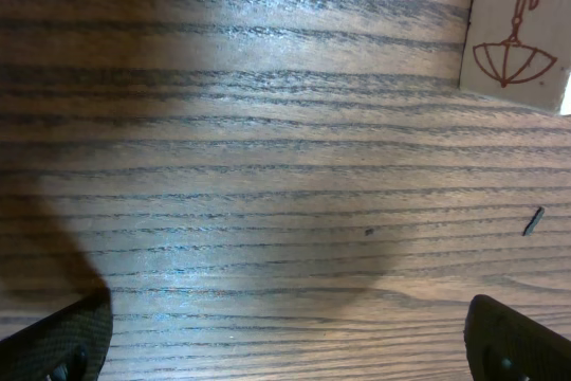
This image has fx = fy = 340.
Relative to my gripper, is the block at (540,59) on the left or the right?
Right.

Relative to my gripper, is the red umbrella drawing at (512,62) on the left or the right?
Right.

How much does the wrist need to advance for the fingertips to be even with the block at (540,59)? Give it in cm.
0.9 centimeters.

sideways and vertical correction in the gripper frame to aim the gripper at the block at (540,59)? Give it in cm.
Right by 5.7 centimeters / up by 6.5 centimeters.

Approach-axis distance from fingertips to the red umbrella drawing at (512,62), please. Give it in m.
0.016 meters.

